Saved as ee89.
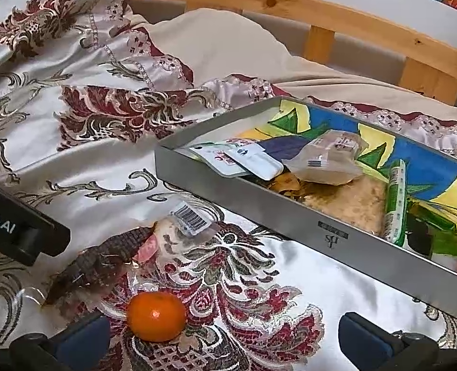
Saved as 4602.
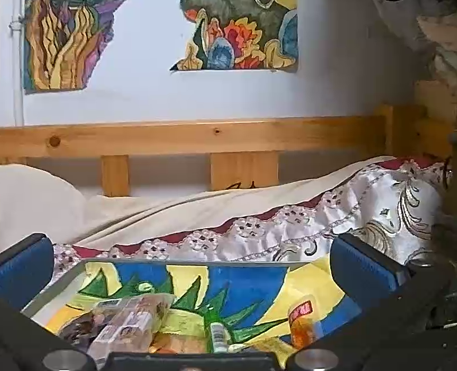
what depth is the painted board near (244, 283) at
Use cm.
50.4 centimeters
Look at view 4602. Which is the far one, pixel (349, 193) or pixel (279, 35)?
pixel (279, 35)
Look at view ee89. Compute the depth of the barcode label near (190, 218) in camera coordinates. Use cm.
24.5 centimeters
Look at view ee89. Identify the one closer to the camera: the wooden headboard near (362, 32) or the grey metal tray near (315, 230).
the grey metal tray
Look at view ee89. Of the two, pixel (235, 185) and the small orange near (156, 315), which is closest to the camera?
the small orange near (156, 315)
